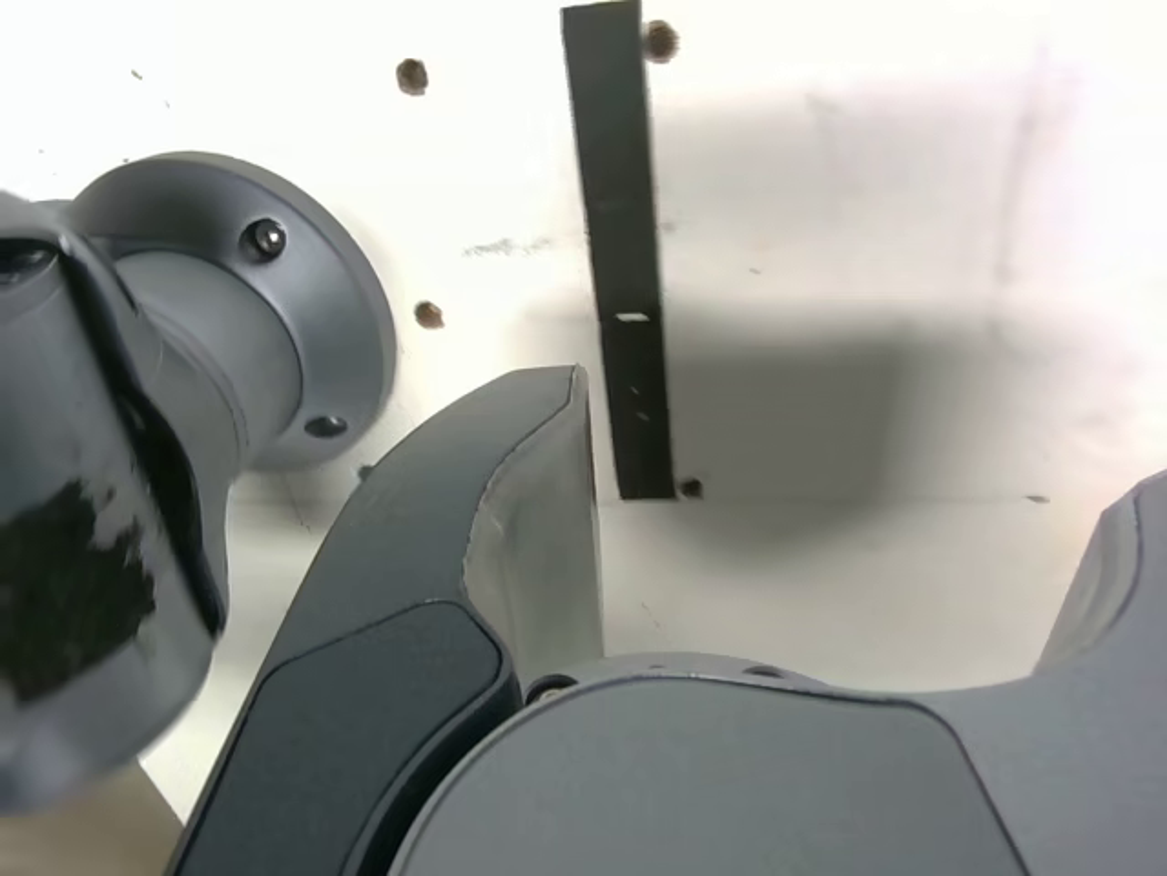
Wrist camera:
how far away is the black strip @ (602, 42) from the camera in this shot roughly 6.9 inches
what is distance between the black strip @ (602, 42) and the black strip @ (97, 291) roughly 5.0 inches
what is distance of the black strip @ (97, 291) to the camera roughly 5.4 inches
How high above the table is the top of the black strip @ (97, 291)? roughly 3.4 inches
